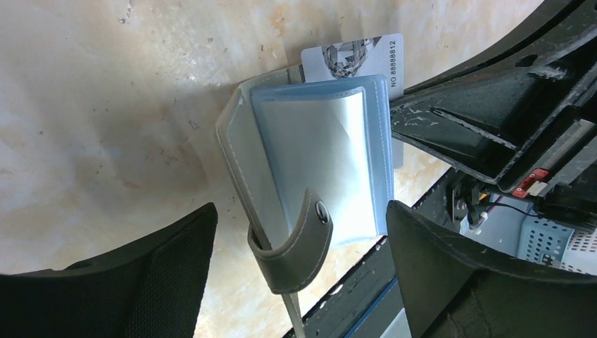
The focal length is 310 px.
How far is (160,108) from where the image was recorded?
0.134 m

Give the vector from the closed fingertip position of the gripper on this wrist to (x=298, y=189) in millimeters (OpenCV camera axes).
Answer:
(-2, -9, 7)

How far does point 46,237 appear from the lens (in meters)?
0.118

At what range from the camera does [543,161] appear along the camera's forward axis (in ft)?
0.503

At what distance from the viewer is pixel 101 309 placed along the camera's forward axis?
0.206ft

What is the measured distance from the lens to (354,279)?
0.278 m

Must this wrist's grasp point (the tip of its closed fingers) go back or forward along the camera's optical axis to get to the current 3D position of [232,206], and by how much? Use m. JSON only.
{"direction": "forward", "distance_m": 0.023}

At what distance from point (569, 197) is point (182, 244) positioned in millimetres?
379

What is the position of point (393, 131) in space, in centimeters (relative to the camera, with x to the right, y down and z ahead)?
(5.3, -2.2, 17.9)

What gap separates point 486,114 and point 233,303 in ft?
0.612

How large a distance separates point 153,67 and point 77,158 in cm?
4.8

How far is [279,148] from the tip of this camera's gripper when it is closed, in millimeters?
32

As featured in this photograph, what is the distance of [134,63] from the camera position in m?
0.123

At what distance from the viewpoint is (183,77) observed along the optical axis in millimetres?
137

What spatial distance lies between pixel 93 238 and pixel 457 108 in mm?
189

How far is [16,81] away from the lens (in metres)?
0.102

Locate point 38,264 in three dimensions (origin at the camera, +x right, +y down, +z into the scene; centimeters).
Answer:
(-10.5, 3.8, 11.9)

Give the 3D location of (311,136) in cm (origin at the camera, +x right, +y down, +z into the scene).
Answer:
(0.4, -1.5, 14.3)

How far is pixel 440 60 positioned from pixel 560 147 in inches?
6.24

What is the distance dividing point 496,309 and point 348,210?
100 millimetres

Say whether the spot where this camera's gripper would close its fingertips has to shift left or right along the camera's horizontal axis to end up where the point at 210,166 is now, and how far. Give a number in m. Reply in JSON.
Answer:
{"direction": "left", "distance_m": 0.048}

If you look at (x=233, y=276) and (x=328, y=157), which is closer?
(x=328, y=157)

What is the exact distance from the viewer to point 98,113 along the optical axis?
119 mm

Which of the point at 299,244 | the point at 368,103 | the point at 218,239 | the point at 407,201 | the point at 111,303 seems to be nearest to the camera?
the point at 111,303

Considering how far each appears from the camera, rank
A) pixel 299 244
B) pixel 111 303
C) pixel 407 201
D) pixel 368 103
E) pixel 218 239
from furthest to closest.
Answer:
pixel 407 201 > pixel 218 239 > pixel 368 103 > pixel 299 244 > pixel 111 303

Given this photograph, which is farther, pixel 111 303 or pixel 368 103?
pixel 368 103

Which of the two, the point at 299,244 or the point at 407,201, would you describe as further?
the point at 407,201
